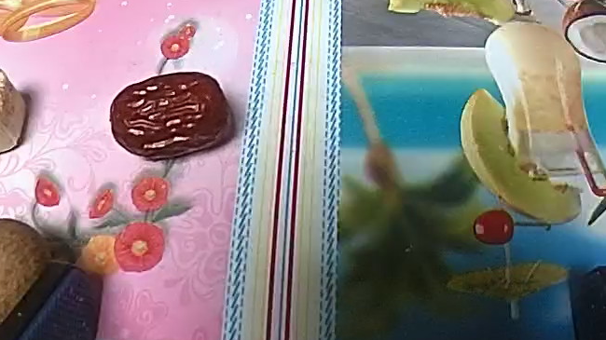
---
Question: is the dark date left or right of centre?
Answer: left

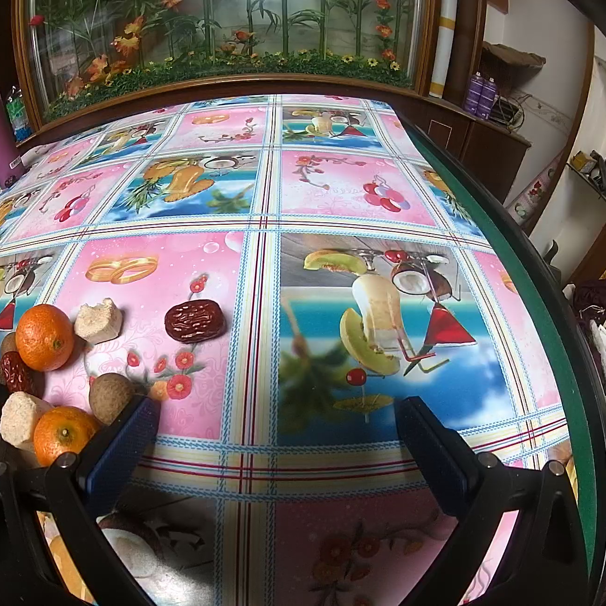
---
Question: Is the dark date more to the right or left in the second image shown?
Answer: left

